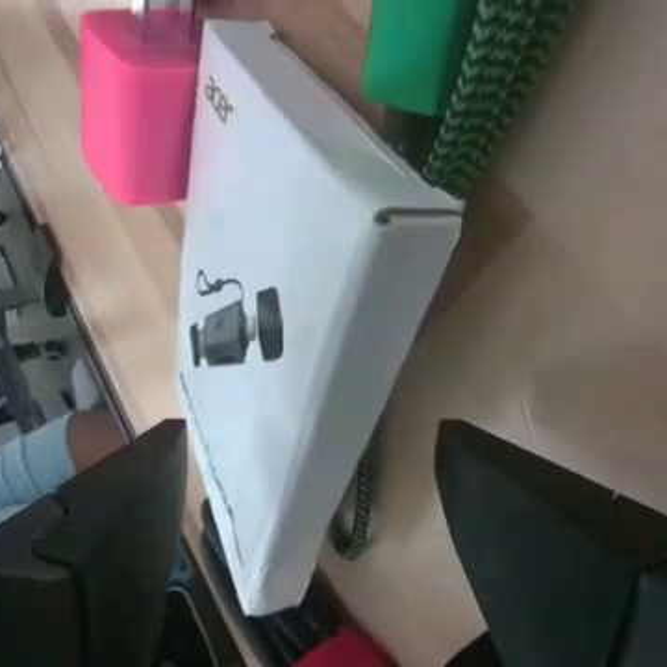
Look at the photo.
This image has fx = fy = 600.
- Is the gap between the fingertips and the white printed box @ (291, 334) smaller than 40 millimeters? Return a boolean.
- true
